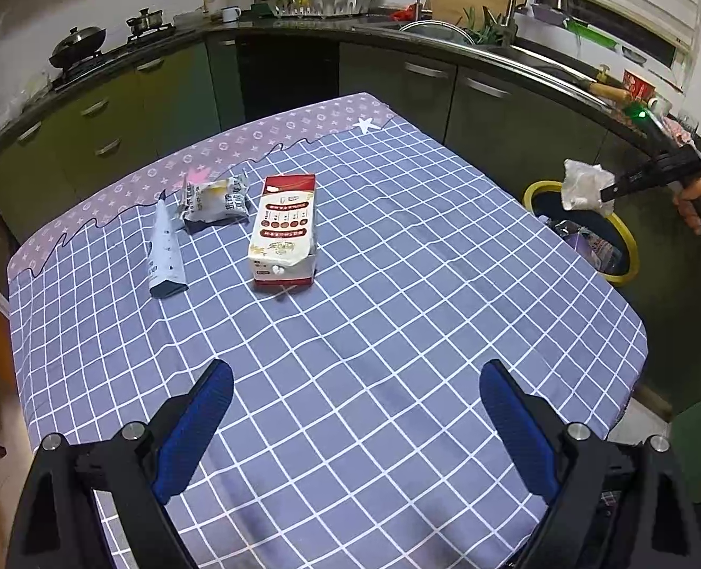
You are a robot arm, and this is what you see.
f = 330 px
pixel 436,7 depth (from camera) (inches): 35.5
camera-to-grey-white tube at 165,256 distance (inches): 10.4
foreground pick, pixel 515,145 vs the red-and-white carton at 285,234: red-and-white carton at 285,234
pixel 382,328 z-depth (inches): 9.9
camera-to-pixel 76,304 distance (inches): 10.0
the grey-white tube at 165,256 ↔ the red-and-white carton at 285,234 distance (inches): 4.5
